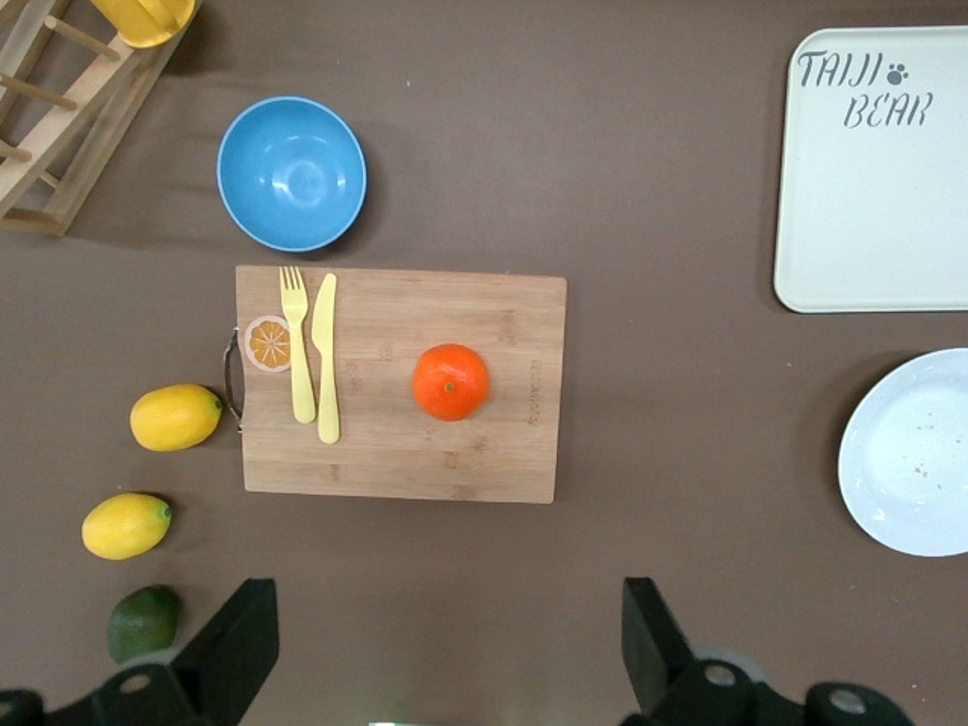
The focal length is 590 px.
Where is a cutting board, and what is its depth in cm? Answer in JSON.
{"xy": [495, 454], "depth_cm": 61.5}
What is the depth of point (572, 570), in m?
0.65
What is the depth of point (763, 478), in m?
0.63
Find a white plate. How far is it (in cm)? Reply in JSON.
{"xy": [905, 437], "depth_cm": 62.0}
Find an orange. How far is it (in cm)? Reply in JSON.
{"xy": [451, 378], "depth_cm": 54.2}
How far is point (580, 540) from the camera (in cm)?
64.4
